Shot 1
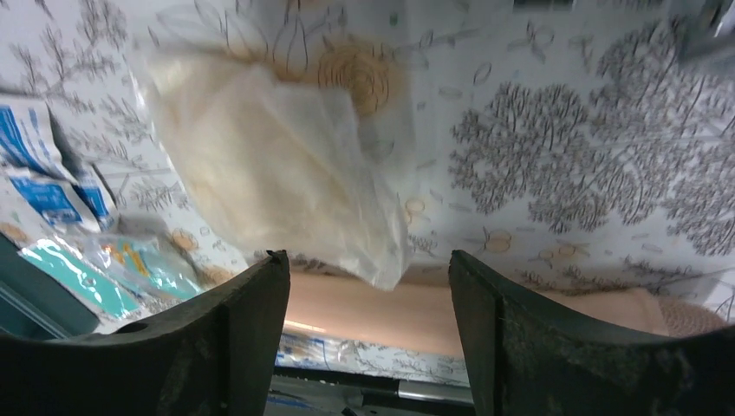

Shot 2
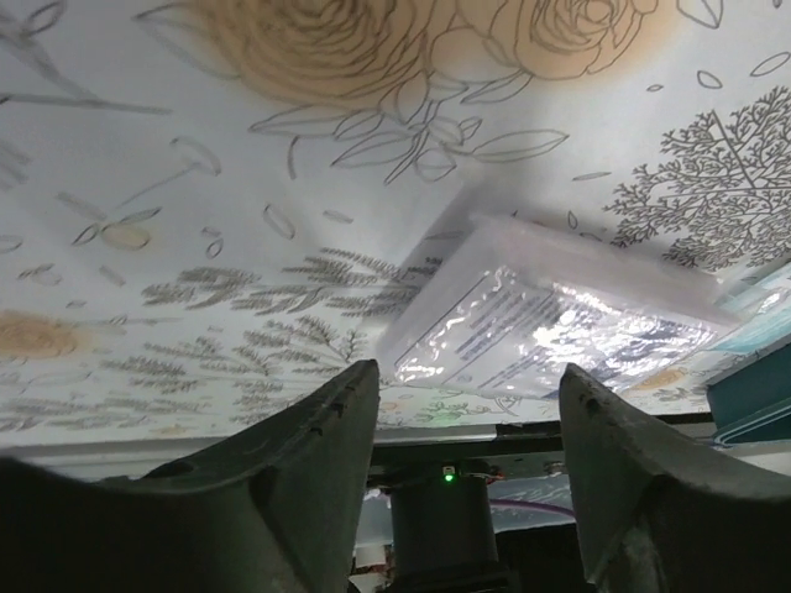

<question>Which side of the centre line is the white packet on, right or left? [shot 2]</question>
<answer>Right</answer>
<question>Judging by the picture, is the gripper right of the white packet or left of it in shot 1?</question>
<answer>Right</answer>
